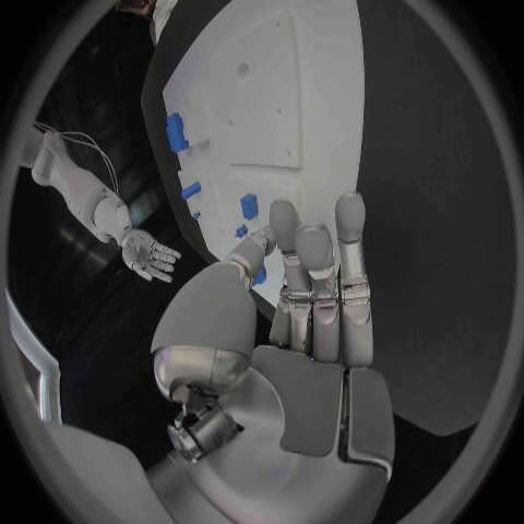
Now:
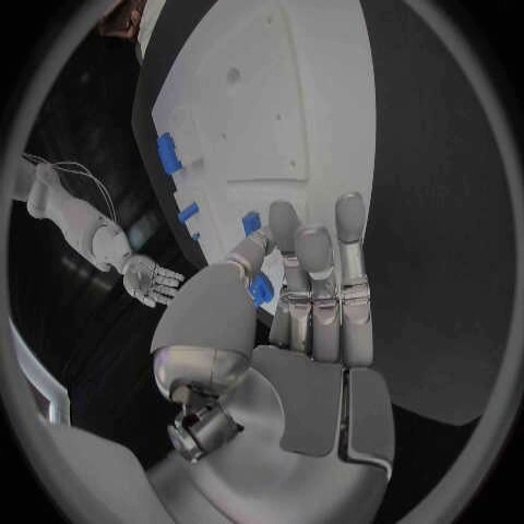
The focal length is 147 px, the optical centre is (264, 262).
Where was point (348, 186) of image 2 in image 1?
[339, 176]
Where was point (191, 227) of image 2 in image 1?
[192, 206]
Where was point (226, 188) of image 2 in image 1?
[228, 170]
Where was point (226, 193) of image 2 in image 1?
[228, 175]
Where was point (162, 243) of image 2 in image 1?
[161, 221]
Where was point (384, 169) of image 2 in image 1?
[370, 166]
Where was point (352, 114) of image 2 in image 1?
[343, 114]
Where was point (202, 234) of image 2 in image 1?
[202, 213]
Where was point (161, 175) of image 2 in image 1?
[166, 152]
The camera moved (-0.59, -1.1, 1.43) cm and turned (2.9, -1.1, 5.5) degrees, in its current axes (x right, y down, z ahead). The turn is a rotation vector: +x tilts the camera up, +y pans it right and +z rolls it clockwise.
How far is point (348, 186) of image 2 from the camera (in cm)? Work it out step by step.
Same point in image 1: (339, 176)
Lens distortion: too large to triangulate
Depth by eye ≈ 9.8 cm
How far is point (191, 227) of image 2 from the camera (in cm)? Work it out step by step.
Same point in image 1: (192, 206)
Lens distortion: too large to triangulate
Depth by eye ≈ 32.9 cm
